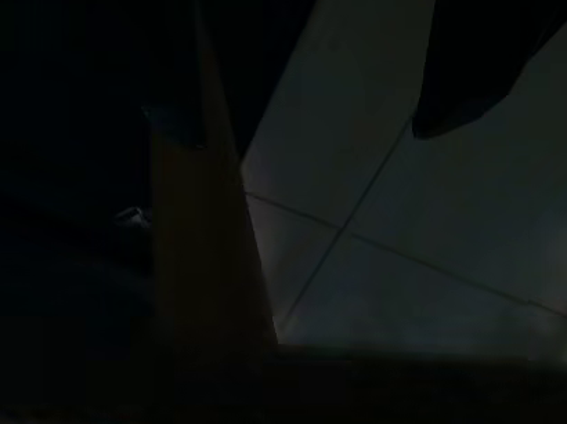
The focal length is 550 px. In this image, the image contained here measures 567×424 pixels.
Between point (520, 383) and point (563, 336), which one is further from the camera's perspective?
point (563, 336)

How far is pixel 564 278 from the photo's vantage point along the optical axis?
963mm

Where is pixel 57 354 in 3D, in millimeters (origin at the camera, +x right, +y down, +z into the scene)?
(-32, 20, 76)

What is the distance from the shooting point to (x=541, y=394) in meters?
0.05

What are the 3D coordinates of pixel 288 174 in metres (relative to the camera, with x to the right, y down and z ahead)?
(0.006, -0.059, 0.858)

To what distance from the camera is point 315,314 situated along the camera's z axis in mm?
992

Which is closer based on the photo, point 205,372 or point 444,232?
point 205,372

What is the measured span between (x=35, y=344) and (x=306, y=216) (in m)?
0.82

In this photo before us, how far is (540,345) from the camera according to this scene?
3.418ft

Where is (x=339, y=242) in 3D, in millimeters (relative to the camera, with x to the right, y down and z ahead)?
(91, 50, 919)

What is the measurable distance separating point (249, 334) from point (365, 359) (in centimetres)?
4.1

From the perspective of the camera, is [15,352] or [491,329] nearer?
[15,352]

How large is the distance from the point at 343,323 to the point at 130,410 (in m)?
0.98

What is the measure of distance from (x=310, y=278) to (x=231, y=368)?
0.91 meters

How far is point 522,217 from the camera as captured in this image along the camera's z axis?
90.1 cm

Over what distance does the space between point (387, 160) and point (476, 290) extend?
30.6 centimetres

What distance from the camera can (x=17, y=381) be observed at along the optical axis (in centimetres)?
7.0

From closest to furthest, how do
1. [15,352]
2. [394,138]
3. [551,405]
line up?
1. [551,405]
2. [15,352]
3. [394,138]

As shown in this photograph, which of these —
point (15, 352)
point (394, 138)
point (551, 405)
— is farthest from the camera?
point (394, 138)

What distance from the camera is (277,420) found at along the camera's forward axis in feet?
0.15

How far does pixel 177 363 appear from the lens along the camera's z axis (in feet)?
0.18

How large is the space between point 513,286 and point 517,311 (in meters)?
0.06

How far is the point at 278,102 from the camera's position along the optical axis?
31.54 inches
